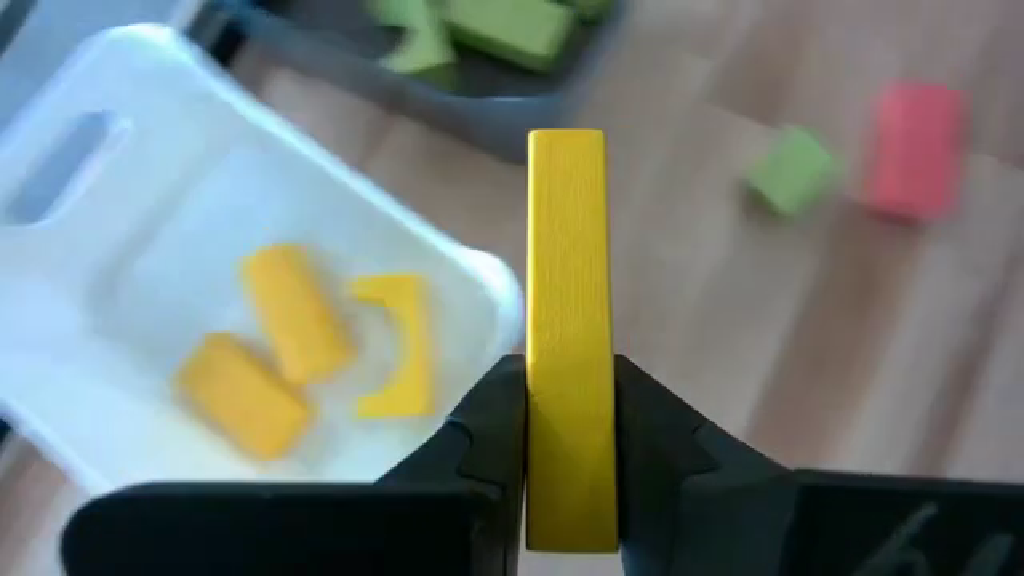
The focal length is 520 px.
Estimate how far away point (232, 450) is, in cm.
24.8
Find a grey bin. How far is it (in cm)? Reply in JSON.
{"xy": [296, 37], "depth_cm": 23.1}
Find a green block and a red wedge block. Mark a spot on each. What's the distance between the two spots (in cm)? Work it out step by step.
Green block: at (791, 175), depth ≈ 24.1 cm
Red wedge block: at (916, 170), depth ≈ 24.1 cm
Difference across the image ≈ 5.9 cm
Depth difference = 24.1 - 24.1 = 0.0 cm
Distance = √(difference across the image² + depth difference²) = √(5.9² + 0.0²) = 5.9 cm
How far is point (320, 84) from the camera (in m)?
0.281
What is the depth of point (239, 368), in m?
0.241
